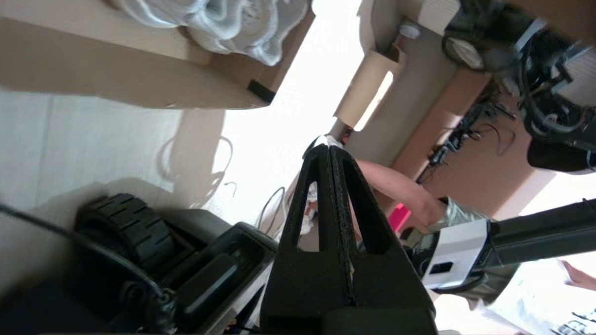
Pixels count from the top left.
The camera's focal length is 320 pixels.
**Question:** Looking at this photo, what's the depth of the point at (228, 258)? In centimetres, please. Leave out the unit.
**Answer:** 39.8

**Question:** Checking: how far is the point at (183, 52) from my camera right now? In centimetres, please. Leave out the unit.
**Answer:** 36.9

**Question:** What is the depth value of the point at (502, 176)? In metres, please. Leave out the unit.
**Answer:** 1.332

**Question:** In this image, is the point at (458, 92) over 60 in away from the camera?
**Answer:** No.

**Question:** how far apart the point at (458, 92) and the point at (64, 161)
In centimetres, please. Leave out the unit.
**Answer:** 124.1

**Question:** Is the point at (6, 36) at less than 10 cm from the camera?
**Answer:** No.

